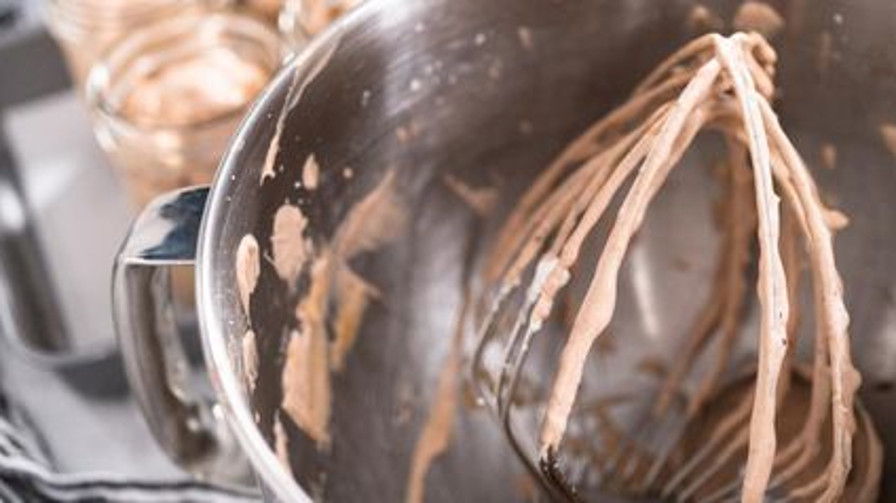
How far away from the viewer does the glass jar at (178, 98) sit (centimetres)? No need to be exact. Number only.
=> 73
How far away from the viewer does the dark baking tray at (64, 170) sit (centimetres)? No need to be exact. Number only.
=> 80
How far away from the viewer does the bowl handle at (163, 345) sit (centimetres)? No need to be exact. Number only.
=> 61
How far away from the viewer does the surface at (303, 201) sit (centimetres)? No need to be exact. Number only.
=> 59
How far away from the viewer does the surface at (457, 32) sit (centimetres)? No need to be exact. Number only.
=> 61
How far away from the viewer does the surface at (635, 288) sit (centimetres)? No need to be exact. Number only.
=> 66
